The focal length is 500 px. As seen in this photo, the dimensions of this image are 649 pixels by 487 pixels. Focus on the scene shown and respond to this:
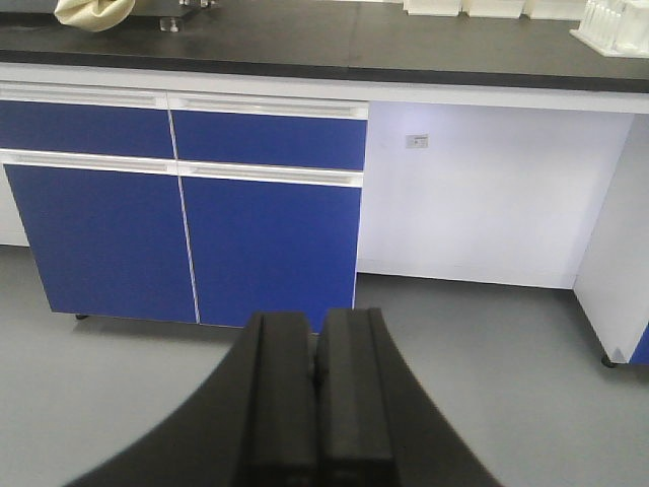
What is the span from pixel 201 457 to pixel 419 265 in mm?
1480

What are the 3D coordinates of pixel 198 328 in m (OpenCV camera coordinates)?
(-0.314, 0.291, 1.350)

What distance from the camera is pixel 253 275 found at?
1.168 metres

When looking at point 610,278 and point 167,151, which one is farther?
point 610,278

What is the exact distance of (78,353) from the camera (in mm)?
1268

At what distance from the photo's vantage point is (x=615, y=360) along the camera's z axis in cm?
118.3

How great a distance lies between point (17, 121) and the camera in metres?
1.037

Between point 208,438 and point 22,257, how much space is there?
5.843ft

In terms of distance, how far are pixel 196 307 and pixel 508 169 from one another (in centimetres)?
87.7

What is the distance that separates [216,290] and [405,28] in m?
0.760

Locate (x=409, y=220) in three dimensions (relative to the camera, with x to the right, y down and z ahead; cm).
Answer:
(27.1, 0.1, 143.2)

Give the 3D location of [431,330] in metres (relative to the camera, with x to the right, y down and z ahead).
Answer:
(0.310, 0.292, 1.331)

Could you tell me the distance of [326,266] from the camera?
1130 millimetres

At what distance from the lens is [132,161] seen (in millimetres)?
1054

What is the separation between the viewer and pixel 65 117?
1.018 m

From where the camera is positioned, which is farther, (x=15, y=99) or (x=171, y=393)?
(x=171, y=393)

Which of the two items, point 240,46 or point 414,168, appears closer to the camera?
point 240,46

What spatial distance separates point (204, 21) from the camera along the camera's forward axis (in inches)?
46.56

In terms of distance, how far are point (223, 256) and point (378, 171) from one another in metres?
0.491

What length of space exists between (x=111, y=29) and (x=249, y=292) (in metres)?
0.661

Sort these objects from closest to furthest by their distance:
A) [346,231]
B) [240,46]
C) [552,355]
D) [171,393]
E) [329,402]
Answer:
[329,402] < [240,46] < [346,231] < [171,393] < [552,355]

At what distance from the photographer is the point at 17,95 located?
39.49 inches

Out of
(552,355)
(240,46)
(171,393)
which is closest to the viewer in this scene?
(240,46)
